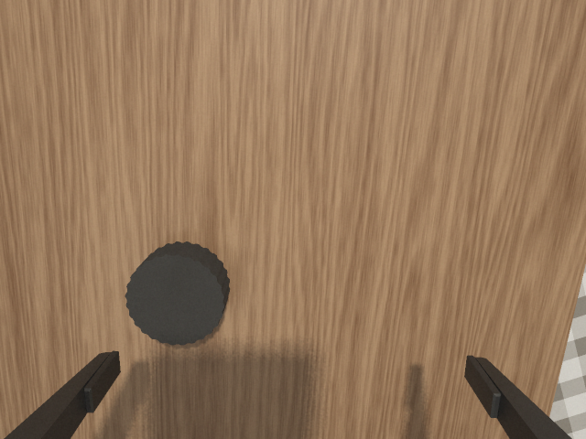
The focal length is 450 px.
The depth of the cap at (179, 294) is 14.7 cm.
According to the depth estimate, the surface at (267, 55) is 14.2 cm from the camera.
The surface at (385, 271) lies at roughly 16.1 cm from the camera.
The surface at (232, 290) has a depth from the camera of 16.2 cm.
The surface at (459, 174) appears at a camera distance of 15.2 cm.
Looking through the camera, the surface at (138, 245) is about 15.8 cm away.
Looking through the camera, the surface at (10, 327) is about 16.6 cm away.
